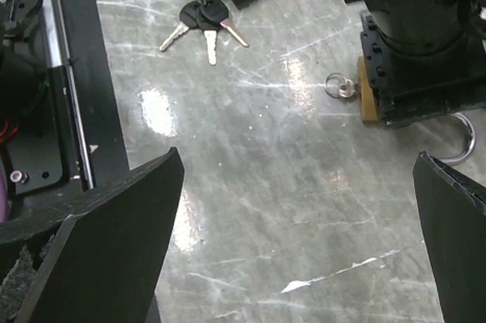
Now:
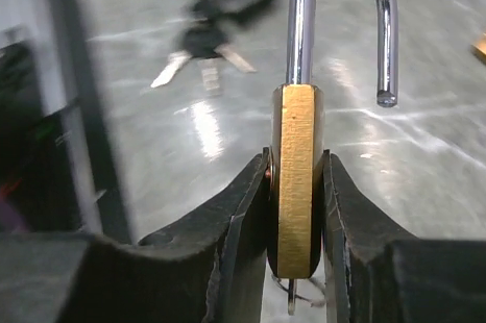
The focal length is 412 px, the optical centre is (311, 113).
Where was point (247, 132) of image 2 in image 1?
[241, 98]
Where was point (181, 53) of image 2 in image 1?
[182, 24]
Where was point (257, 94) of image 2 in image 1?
[249, 65]
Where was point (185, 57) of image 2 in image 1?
[184, 28]
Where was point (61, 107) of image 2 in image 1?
[60, 63]
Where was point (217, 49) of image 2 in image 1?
[216, 23]
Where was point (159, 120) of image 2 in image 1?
[157, 81]
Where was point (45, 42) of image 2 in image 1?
[46, 1]
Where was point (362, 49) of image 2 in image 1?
[344, 35]
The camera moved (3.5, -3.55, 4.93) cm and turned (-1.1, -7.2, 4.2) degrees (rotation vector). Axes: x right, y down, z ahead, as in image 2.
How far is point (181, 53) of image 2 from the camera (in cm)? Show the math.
Same point in image 1: (182, 24)
Lens distortion: small
Corrected for the turn = (182, 24) rotated by (1.1, 7.2, -4.2) degrees = (230, 26)
Disparity in x = 230 - 181 = 49 px
Pixels from centre = 230 - 311 = -81 px
Depth = (focal length × move right - pixels from centre × move ahead) / disparity = (412 × 3.5 - (-81) × 4.93) / 49 = (1442 - (-399.33)) / 49 = 1841.33 / 49 = 37.6 cm
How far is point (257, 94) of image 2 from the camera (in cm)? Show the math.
Same point in image 1: (249, 65)
Lens distortion: small
Corrected for the turn = (249, 65) rotated by (1.1, 7.2, -4.2) degrees = (298, 60)
Disparity in x = 298 - 257 = 41 px
Pixels from centre = 298 - 311 = -13 px
Depth = (focal length × move right - pixels from centre × move ahead) / disparity = (412 × 3.5 - (-13) × 4.93) / 41 = (1442 - (-64.09)) / 41 = 1506.09 / 41 = 36.7 cm
